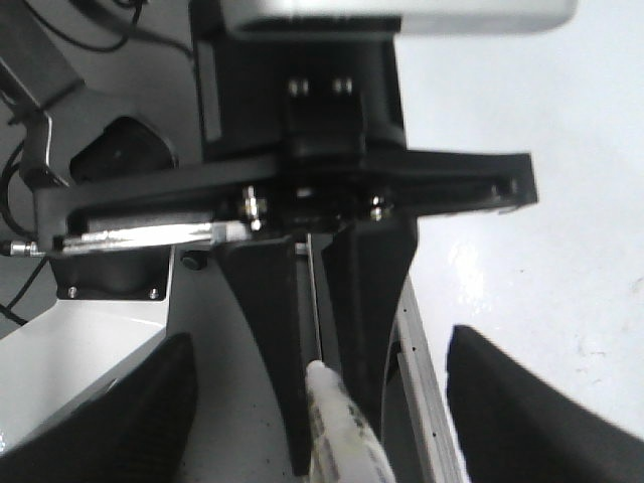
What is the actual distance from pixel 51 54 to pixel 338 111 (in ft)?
0.92

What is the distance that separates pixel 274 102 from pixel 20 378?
0.41 metres

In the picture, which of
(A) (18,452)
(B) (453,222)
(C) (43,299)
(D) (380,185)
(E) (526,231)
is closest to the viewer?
(A) (18,452)

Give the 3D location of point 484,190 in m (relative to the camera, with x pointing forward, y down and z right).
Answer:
(0.165, -0.013, 0.053)

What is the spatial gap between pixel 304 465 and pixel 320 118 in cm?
10.8

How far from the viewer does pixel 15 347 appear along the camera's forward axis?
43.1cm

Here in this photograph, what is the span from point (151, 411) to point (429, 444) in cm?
29.8

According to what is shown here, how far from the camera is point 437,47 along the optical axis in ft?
1.79

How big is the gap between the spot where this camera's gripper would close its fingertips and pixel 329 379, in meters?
0.05

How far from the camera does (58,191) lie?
0.441ft

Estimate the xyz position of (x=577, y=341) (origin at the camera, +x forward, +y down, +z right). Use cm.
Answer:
(32.2, 7.2, 16.3)

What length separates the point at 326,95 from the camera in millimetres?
145

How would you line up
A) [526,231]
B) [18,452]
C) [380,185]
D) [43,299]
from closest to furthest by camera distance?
1. [18,452]
2. [380,185]
3. [526,231]
4. [43,299]

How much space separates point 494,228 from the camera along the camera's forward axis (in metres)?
0.40

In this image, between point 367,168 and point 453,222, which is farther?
point 453,222

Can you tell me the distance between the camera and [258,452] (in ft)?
3.76

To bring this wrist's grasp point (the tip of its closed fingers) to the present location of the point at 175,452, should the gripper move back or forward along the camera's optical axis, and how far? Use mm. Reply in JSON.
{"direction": "back", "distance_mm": 23}

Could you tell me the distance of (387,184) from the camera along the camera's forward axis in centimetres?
15.6

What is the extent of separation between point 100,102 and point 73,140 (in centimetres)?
3.6

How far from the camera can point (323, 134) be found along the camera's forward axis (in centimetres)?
14.4

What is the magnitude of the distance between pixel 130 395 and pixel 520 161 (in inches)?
5.59

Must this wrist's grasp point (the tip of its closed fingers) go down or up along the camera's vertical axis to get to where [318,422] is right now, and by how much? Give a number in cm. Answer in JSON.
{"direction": "down", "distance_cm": 2.7}

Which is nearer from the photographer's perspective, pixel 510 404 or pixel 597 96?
pixel 510 404

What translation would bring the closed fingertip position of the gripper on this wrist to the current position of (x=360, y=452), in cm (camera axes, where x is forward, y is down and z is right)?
(1.5, 2.7, 0.9)

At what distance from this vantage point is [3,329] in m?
0.45

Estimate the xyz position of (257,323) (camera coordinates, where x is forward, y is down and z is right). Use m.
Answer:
(0.156, 0.029, -0.022)

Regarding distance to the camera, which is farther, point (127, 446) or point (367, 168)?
point (367, 168)
